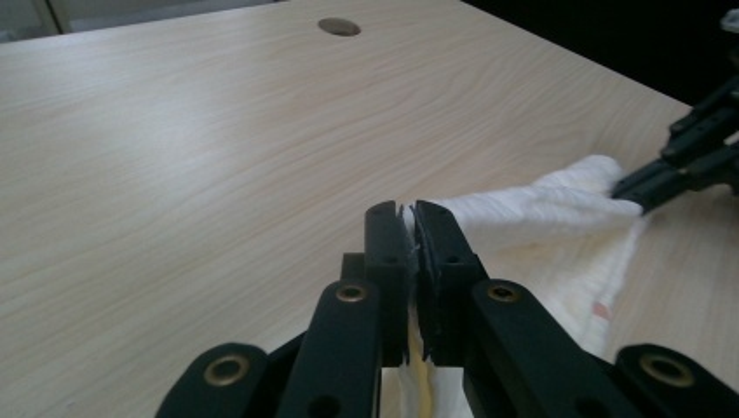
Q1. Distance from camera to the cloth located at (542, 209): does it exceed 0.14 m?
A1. yes

